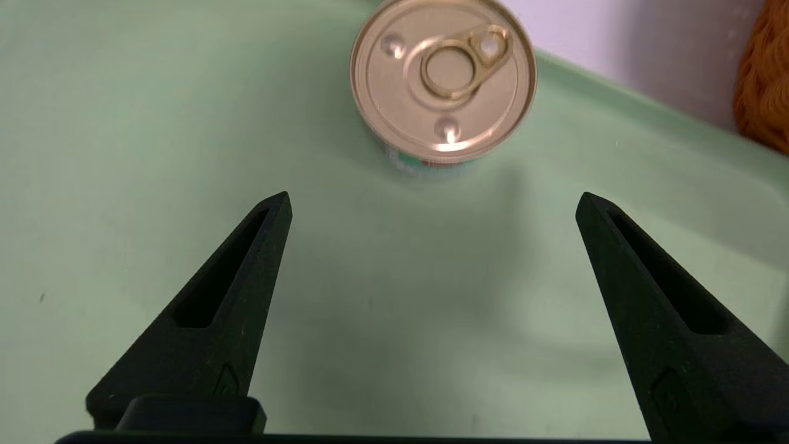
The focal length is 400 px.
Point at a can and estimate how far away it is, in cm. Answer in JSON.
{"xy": [442, 56], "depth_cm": 14.5}
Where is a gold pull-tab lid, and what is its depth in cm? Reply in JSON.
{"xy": [483, 42], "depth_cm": 14.5}
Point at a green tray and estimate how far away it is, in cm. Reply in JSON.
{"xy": [179, 110], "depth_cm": 17.6}
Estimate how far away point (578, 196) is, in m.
0.175
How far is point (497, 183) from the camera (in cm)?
17.5
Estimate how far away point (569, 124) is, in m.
0.179
